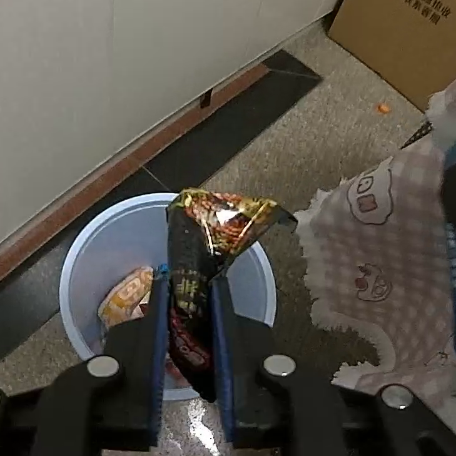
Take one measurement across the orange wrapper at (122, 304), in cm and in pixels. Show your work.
Actual span: about 10.9 cm
Opposite edges: (102, 322), (152, 278)
Span in the image = sqrt((152 - 102)^2 + (322 - 278)^2) = 67 px
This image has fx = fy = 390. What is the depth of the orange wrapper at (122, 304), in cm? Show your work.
Distance = focal length * actual span / span in the image = 390 * 10.9 / 67 = 63.4 cm
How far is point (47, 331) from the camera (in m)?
0.617
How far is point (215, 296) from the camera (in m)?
0.110
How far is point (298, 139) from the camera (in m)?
0.895
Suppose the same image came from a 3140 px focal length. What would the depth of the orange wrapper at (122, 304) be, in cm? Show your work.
Distance = focal length * actual span / span in the image = 3140 * 10.9 / 67 = 510.8 cm
